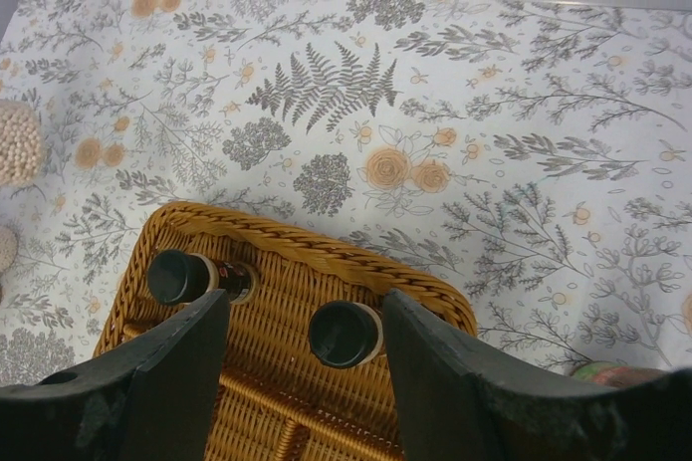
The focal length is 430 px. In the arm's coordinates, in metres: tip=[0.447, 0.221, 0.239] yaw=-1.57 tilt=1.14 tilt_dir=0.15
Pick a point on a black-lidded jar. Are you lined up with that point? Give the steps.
Black-lidded jar: pixel (344, 329)
Spot straight below the gripper: (367, 318)
Error right in the image ≈ -0.015 m
Error up in the image ≈ -0.006 m
Image right, in the arm's axes = (cos(yaw), sin(yaw)) = (cos(-1.57), sin(-1.57)) = (0.001, -1.000)
Image up, in the arm's axes = (-sin(yaw), cos(yaw)) = (1.000, 0.001)
Move = error right × image right + error up × image up = -0.015 × (0.001, -1.000) + (-0.006) × (1.000, 0.001) = (-0.006, 0.015) m
Goal = tip + move = (0.447, 0.221) + (-0.006, 0.015) = (0.441, 0.236) m
Length of the move = √((-0.006)² + 0.015²) = 0.016 m
Lined up (within 0.02 m)? 0.016 < 0.02, so yes
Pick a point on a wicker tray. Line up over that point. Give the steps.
Wicker tray: pixel (306, 423)
Spot straight below the gripper: (367, 318)
Error right in the image ≈ -0.058 m
Error up in the image ≈ -0.070 m
Image right, in the arm's axes = (cos(yaw), sin(yaw)) = (cos(-1.57), sin(-1.57)) = (0.001, -1.000)
Image up, in the arm's axes = (-sin(yaw), cos(yaw)) = (1.000, 0.001)
Move = error right × image right + error up × image up = -0.058 × (0.001, -1.000) + (-0.070) × (1.000, 0.001) = (-0.070, 0.058) m
Goal = tip + move = (0.447, 0.221) + (-0.070, 0.058) = (0.377, 0.279) m
Length of the move = √((-0.070)² + 0.058²) = 0.091 m
Lined up before moving (within 0.02 m)? 0.091 ≥ 0.02, so no
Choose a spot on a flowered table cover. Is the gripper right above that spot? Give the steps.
Flowered table cover: pixel (482, 136)
Spot straight below the gripper: (367, 318)
Error right in the image ≈ 0.085 m
Error up in the image ≈ 0.160 m
Image right, in the arm's axes = (cos(yaw), sin(yaw)) = (cos(-1.57), sin(-1.57)) = (0.001, -1.000)
Image up, in the arm's axes = (-sin(yaw), cos(yaw)) = (1.000, 0.001)
Move = error right × image right + error up × image up = 0.085 × (0.001, -1.000) + 0.160 × (1.000, 0.001) = (0.160, -0.085) m
Goal = tip + move = (0.447, 0.221) + (0.160, -0.085) = (0.607, 0.136) m
Length of the move = √(0.160² + (-0.085)²) = 0.181 m
Lined up (within 0.02 m)? 0.181 ≥ 0.02, so no
